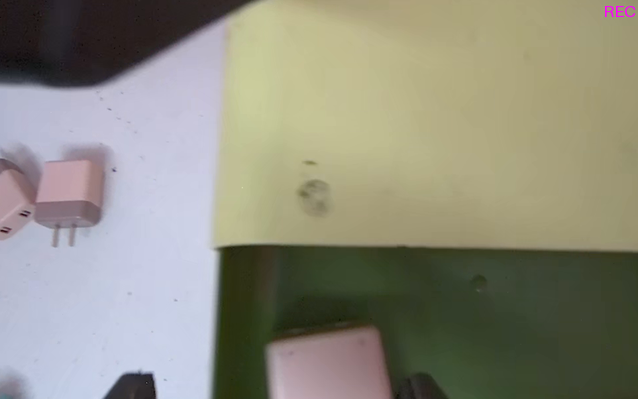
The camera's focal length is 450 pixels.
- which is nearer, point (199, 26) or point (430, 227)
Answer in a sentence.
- For point (199, 26) versus point (430, 227), closer to the camera is point (199, 26).
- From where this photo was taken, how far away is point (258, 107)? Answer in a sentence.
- The range from the camera to point (258, 107) is 128mm.
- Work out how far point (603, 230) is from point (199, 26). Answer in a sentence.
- The straight-line distance between point (603, 230) and point (199, 26) is 125mm.
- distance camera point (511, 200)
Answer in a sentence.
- The distance between the camera and point (511, 200) comes out to 133mm.
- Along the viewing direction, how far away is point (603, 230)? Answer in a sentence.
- Point (603, 230) is at a depth of 137mm.
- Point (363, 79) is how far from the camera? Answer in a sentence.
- From the lens, point (363, 79) is about 133mm away.
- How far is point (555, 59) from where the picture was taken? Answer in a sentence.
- The camera sees point (555, 59) at a depth of 140mm.
